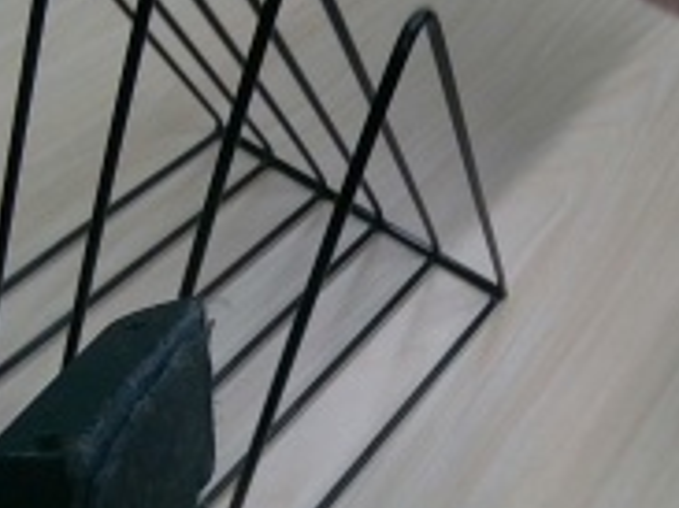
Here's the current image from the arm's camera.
How far off is the surface at column 179, row 135 from whoever took this picture? Measure in centimeters.
Answer: 40.0 cm
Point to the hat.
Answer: I don't see any hat in this image.
Give the pixel coordinates of a rack.
Answer: column 165, row 190
Give the depth of the light wooden tabletop at column 662, row 339 relative to the camera. Measure in centimeters.
Answer: 32.8 cm
Calculate the distance from the surface at column 636, row 5 to the surface at column 384, row 424. Measure in centimeters.
Answer: 33.7 cm
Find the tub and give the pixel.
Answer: I can't tell, because I don't see any tub.
